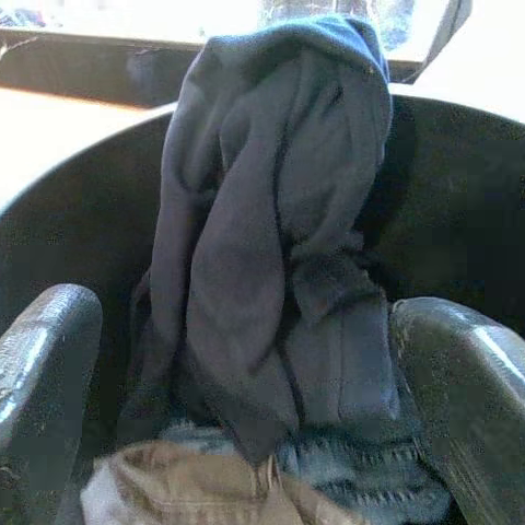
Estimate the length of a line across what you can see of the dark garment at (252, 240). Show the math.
Physical size ≈ 19.6 cm
Edge pixels: (248, 35), (258, 461)
Apparent size = √((258 − 248)² + (461 − 35)²) = 426 px
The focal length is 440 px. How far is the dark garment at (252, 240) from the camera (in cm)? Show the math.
Depth = focal length × physical size ÷ apparent size = 440 × 19.6 ÷ 426 = 20.2 cm
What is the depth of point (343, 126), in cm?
17.1
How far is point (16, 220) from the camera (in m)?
0.20
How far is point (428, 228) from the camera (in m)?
0.27
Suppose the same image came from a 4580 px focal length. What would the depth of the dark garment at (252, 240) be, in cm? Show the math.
Depth = focal length × physical size ÷ apparent size = 4580 × 19.6 ÷ 426 = 210.7 cm
